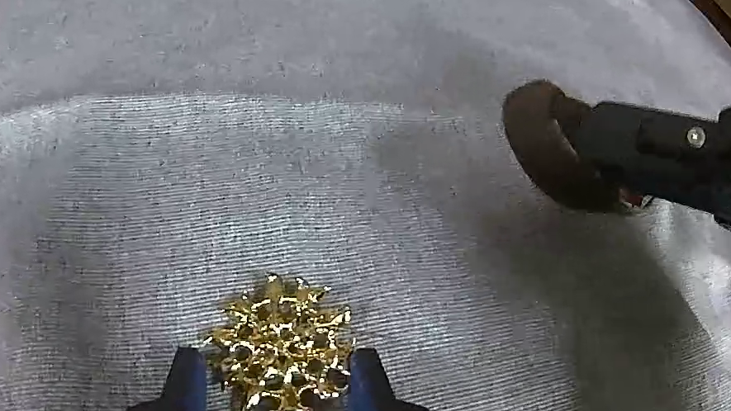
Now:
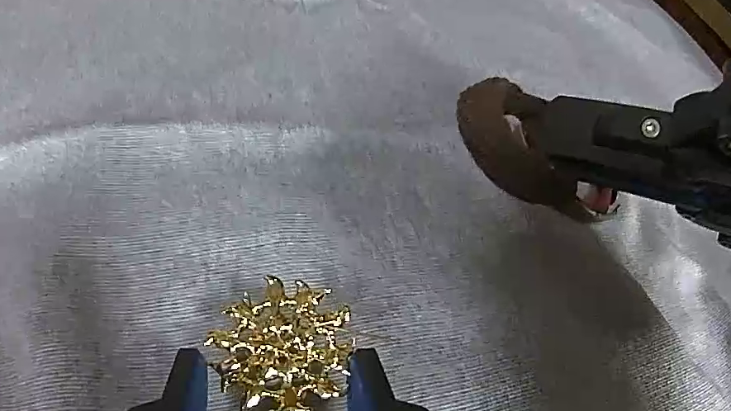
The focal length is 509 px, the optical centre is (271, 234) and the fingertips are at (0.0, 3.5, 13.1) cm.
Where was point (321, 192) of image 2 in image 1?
[336, 174]
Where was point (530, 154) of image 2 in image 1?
[571, 158]
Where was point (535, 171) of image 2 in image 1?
[572, 171]
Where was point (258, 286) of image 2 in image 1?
[262, 280]
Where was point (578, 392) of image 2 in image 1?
[607, 400]
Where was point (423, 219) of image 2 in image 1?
[445, 207]
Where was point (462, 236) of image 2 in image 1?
[487, 227]
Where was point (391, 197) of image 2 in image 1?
[413, 182]
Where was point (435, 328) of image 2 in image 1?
[460, 328]
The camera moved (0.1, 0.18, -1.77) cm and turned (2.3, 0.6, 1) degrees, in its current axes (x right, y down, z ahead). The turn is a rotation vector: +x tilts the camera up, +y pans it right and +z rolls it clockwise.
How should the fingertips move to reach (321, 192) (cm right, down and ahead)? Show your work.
Match in image 1: (336, 174)
Lens distortion: small
With the camera's turn undone = (336, 174) rotated by (-2.3, -0.6, -1) degrees = (329, 194)
Disparity in x = 329 - 321 = 8 px, too small to triangulate
Depth by eye ~ 18.1 cm
Right of the camera = (x - centre x) * depth / focal length = (321 - 271) * 18.1 / 509 = 1.8 cm
Down from the camera = (y - centre y) * depth / focal length = (192 - 234) * 18.1 / 509 = -1.5 cm
From the fingertips = (right, down, depth) - fingertips = (1.8, -1.5, 18.1) - (0.0, 3.5, 13.1) = (1.8, -5.0, 5.0) cm
Between the fingers? no
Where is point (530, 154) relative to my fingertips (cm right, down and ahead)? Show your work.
Match in image 1: (571, 158)
Lens distortion: too large to triangulate
Depth by eye ~ 11.9 cm
Right of the camera ~ 6.8 cm
Down from the camera ~ -2.1 cm
From the fingertips = (right, down, depth) - fingertips = (6.8, -2.1, 11.9) - (0.0, 3.5, 13.1) = (6.8, -5.6, -1.2) cm
Between the fingers? no
